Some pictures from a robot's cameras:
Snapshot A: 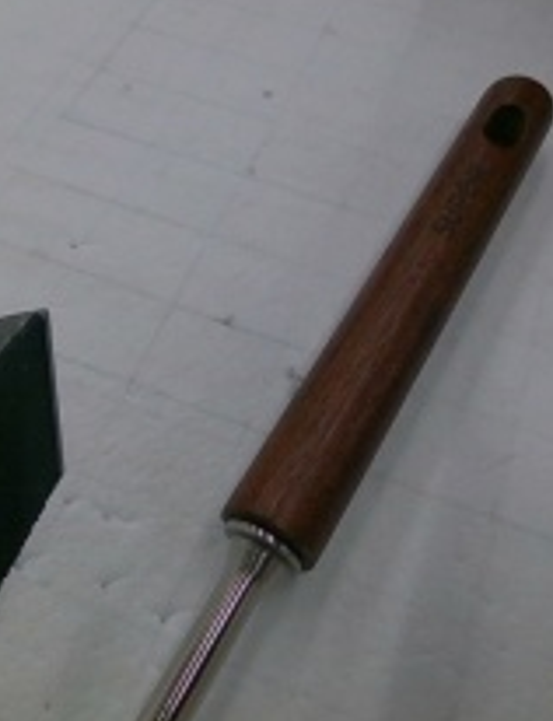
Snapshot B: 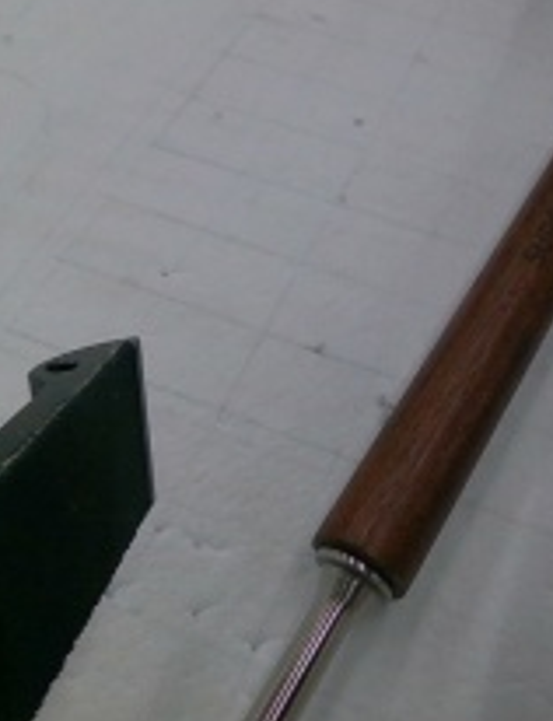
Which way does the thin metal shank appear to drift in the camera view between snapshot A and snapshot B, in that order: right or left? Right.
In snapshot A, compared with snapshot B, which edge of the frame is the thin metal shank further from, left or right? Right.
